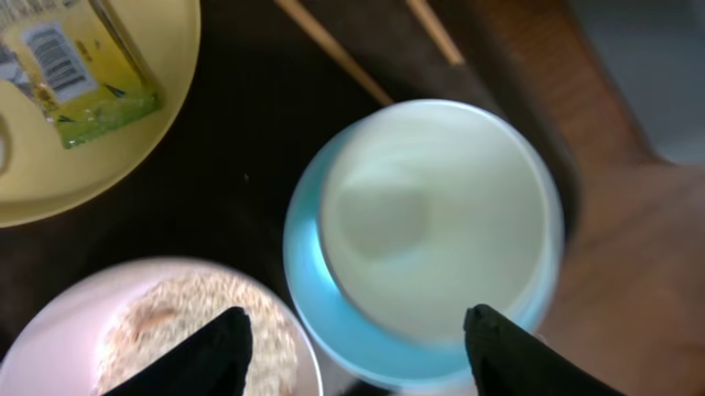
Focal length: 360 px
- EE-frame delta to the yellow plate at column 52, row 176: left 14cm / up 1cm / forward 8cm
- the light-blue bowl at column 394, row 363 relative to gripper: right 2cm / down 6cm / forward 3cm
